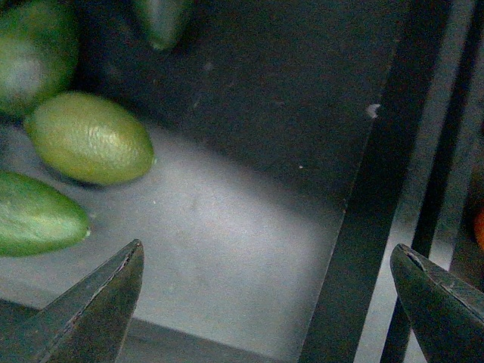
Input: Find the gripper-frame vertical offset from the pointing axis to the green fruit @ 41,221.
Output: Move 4.2 cm down.
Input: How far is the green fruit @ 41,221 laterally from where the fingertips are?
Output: Something like 13.3 cm to the left.
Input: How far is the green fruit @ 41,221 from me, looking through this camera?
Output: Its depth is about 18.5 cm.
